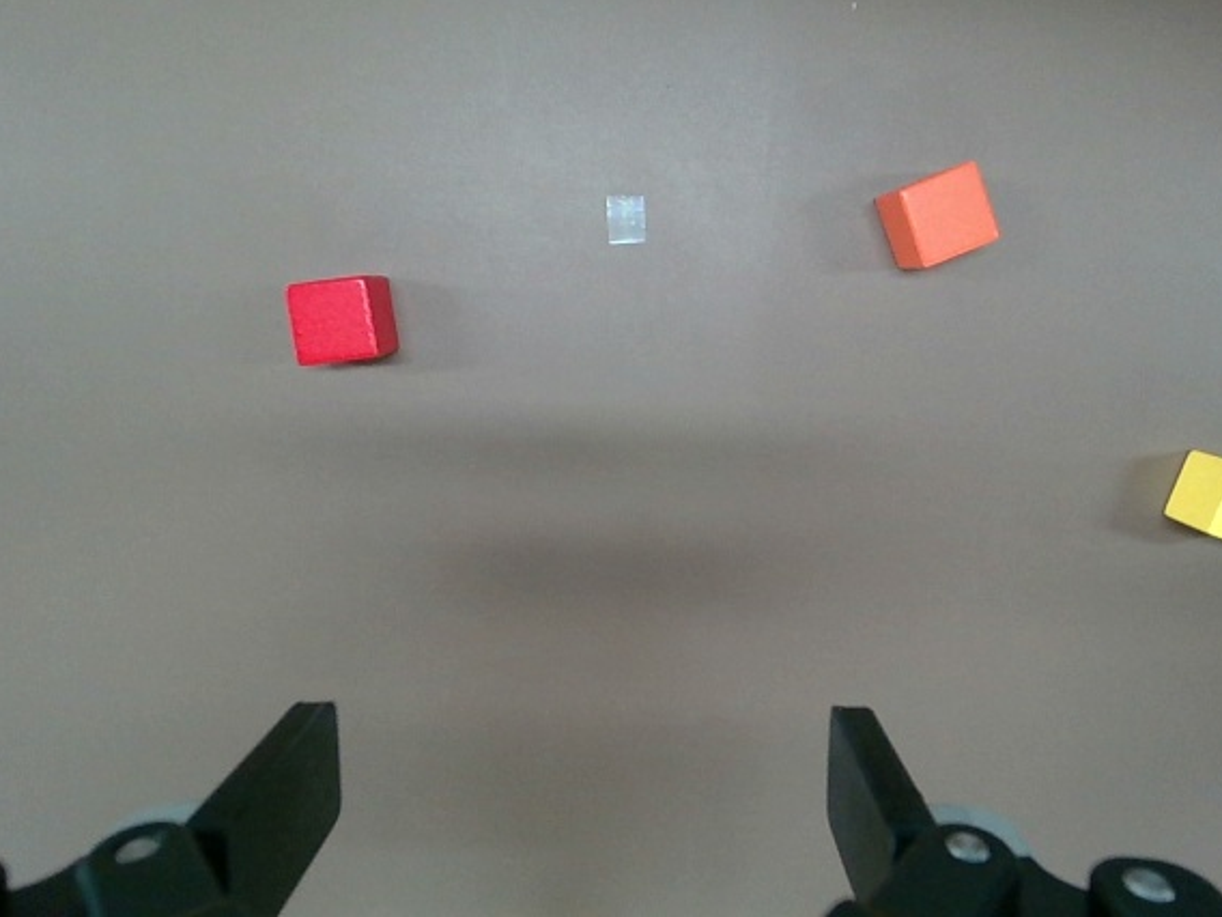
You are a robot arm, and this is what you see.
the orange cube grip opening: 6 centimeters
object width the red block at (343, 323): 6 centimeters
